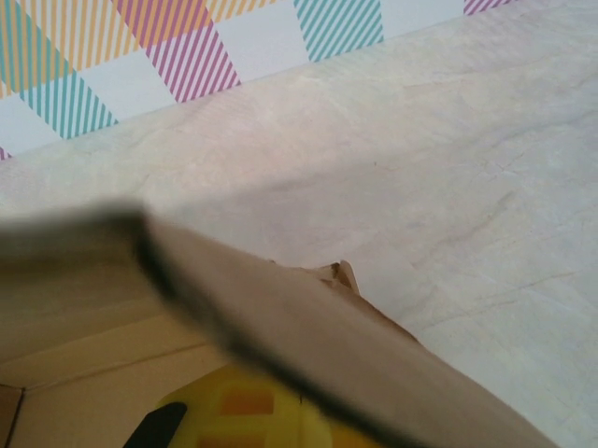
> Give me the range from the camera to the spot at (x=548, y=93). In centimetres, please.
31.0 centimetres.
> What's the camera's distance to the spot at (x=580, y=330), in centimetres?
21.0 centimetres.
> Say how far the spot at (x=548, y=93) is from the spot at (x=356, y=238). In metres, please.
0.210 metres.
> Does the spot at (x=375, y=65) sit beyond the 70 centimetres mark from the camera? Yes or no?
No.
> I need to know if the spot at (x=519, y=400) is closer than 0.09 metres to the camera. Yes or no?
No.
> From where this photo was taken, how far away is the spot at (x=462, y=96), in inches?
13.3 inches.
